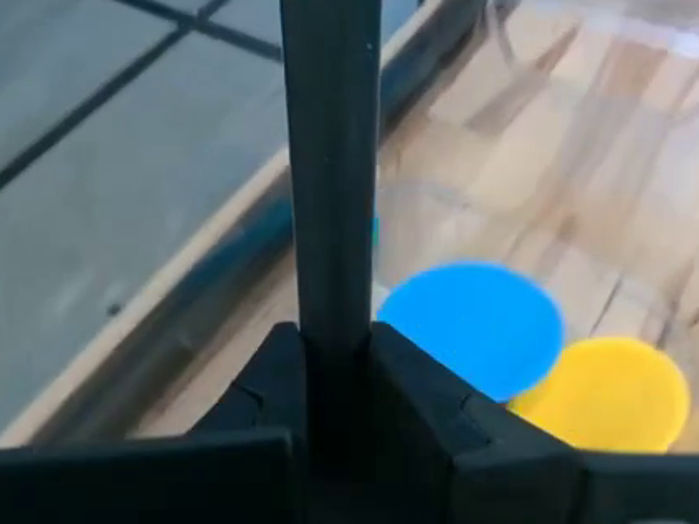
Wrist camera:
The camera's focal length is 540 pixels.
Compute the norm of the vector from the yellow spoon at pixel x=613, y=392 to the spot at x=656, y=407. around 0.010 m
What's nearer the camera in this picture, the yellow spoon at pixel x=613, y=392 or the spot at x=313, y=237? the spot at x=313, y=237
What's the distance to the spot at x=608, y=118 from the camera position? around 0.276 m
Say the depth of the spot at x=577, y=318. around 0.218 m
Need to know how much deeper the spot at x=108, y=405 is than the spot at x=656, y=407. around 0.048 m
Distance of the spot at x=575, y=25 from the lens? around 0.318 m
